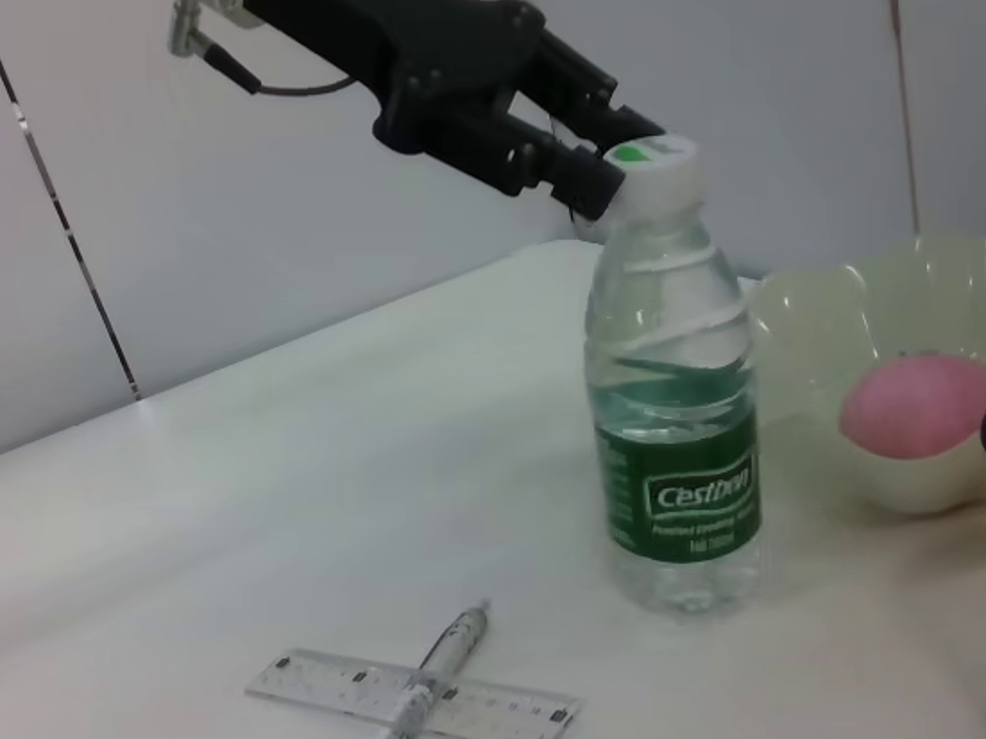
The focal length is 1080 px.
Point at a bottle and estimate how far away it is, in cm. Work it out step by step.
Pixel: (666, 317)
Endpoints: (647, 137), (692, 615)
Size in pixels = sqrt((692 - 647)^2 + (615 - 137)^2) = 480 px
True size: about 17.8 cm
Distance from the camera = focal length * true size / size in pixels = 1080 * 17.8 / 480 = 40.0 cm
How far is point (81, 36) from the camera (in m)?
0.75
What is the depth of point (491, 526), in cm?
52.0
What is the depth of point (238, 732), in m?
0.42
